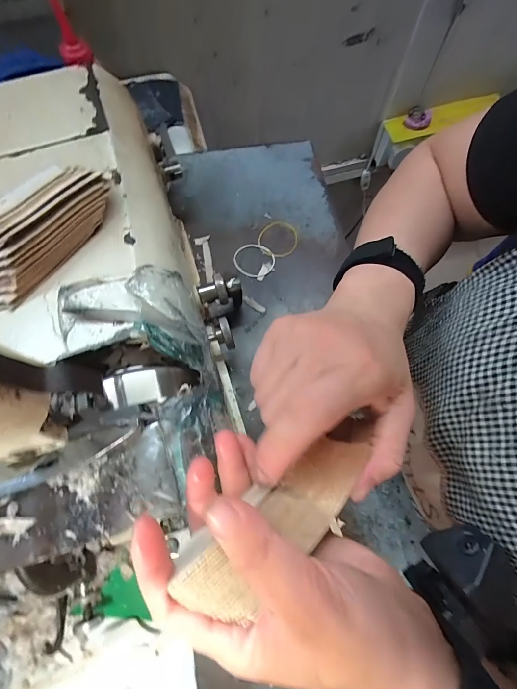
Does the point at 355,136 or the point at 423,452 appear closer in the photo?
the point at 423,452

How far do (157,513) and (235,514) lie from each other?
0.092 metres

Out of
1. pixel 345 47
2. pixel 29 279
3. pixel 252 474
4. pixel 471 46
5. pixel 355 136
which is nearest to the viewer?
pixel 252 474

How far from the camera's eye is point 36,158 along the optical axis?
313 mm

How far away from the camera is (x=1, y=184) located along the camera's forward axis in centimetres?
29.8

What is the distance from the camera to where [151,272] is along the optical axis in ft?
0.902

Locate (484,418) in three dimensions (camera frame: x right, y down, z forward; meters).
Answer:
(0.137, 0.045, 0.197)

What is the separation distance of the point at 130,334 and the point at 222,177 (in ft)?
1.061

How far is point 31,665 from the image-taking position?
10.56 inches

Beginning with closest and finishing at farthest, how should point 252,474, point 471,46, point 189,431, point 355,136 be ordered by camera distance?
point 252,474
point 189,431
point 471,46
point 355,136

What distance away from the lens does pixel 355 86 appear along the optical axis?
65.9cm

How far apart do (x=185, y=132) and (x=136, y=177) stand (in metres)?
0.238

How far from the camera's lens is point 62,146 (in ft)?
1.038

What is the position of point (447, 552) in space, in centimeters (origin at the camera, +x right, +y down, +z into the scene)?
(10.2, 11.2, 17.3)

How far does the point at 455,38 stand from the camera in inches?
25.46

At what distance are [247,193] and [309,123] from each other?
1.406 ft

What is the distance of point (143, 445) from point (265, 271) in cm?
27.8

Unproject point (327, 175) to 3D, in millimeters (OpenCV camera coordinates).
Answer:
(168, -411, 823)

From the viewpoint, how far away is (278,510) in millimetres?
147

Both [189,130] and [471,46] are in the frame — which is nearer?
[189,130]

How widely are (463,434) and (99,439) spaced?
0.233 meters

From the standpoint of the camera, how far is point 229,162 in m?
0.481

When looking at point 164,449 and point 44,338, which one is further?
point 44,338
